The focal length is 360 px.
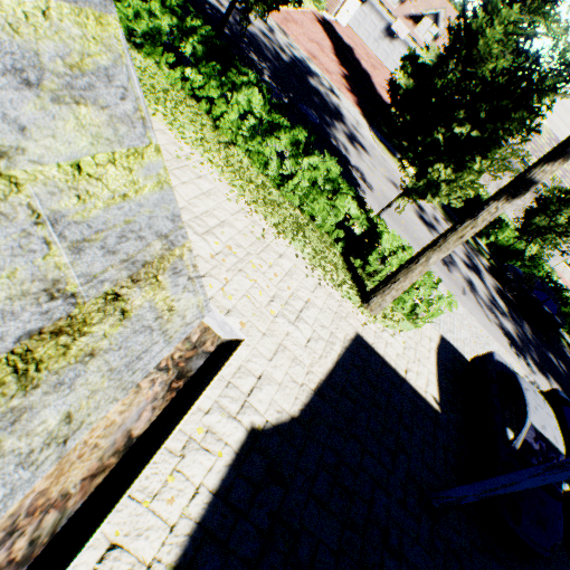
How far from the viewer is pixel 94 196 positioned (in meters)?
0.94

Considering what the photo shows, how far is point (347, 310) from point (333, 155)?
8.80m

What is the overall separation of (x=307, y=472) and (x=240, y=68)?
958 cm

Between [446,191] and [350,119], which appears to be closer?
[446,191]

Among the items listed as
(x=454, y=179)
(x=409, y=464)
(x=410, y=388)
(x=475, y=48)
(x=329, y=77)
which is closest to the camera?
(x=409, y=464)

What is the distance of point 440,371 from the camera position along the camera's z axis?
9.97m

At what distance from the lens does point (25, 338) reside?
0.79 metres

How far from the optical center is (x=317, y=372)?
6.81m

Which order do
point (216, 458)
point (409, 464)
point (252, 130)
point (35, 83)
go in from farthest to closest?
point (252, 130), point (409, 464), point (216, 458), point (35, 83)

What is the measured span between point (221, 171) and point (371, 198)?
26.9ft

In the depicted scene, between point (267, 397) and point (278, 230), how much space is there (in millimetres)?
4378

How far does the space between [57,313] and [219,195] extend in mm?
7749

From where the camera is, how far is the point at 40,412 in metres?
0.81

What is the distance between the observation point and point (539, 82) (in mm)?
8933

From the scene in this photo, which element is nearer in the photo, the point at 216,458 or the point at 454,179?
the point at 216,458

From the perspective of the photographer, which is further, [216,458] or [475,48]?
[475,48]

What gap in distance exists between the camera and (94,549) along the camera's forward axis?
11.2ft

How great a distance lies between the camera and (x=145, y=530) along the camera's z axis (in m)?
3.75

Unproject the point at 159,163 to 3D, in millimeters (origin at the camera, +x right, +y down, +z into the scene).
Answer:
(-394, -379, 1154)

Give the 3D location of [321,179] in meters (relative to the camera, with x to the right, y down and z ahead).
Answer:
(0.99, -2.80, 9.63)

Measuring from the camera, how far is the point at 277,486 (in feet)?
16.2

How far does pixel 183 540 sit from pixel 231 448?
1.19m

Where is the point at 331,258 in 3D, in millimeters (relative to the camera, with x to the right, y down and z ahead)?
(1277, -691, 9701)
